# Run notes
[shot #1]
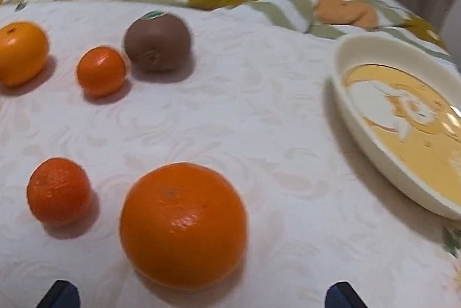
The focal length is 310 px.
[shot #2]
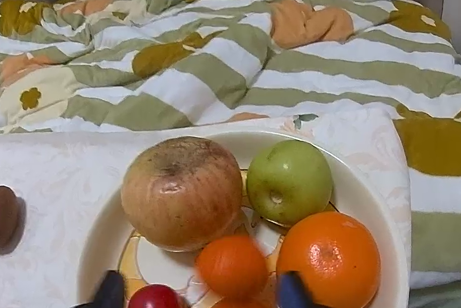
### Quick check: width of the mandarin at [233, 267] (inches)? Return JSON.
{"result_in": 1.3}

